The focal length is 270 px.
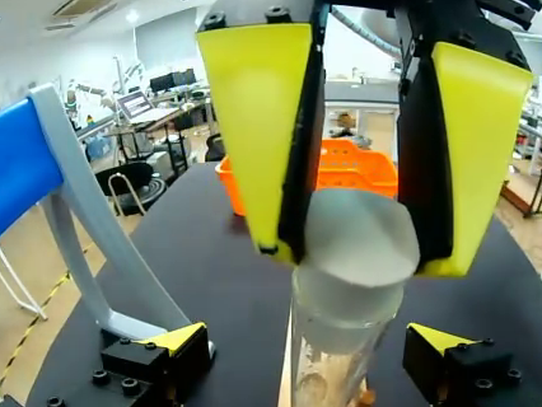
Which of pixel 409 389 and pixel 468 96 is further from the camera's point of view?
pixel 409 389

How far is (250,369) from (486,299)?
11.56 inches

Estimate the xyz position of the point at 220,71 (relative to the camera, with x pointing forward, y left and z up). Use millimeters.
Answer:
(75, 16, 40)

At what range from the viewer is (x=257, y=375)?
0.708ft

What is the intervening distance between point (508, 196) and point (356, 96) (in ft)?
5.522

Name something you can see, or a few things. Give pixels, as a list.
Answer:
- pale grey stopper (358, 244)
- clear tube (328, 359)

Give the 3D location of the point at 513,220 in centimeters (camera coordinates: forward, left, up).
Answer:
(150.3, -190.7, -8.5)

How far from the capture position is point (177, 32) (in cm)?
465.2

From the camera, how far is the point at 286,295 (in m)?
0.301

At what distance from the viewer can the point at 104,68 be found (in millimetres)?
4248

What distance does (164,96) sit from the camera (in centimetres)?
485.3

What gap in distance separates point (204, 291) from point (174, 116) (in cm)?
187.7

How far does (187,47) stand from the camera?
4.829 meters

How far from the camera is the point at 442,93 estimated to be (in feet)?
0.207

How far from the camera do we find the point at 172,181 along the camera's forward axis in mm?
2445

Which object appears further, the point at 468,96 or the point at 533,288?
the point at 533,288

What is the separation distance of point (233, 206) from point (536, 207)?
2.697 metres

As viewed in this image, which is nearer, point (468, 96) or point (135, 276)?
point (468, 96)
